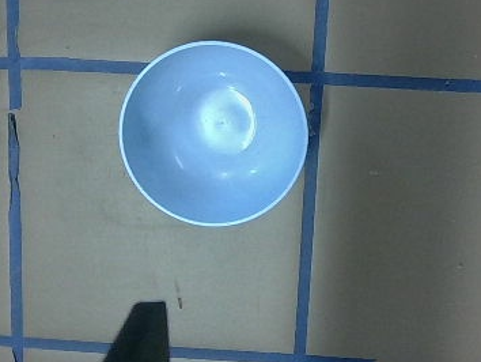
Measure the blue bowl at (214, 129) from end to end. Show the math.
Physical size ~ 13.3 cm
Edge pixels: (147, 67), (279, 200)
Size in pixels = sqrt((279 - 147)**2 + (200 - 67)**2) = 187 px
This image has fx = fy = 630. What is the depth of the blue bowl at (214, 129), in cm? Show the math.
Depth = focal length * physical size / size in pixels = 630 * 13.3 / 187 = 44.8 cm
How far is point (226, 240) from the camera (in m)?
0.521
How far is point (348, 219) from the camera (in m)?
0.515
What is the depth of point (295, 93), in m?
0.439
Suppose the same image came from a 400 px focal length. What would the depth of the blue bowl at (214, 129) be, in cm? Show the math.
Depth = focal length * physical size / size in pixels = 400 * 13.3 / 187 = 28.4 cm
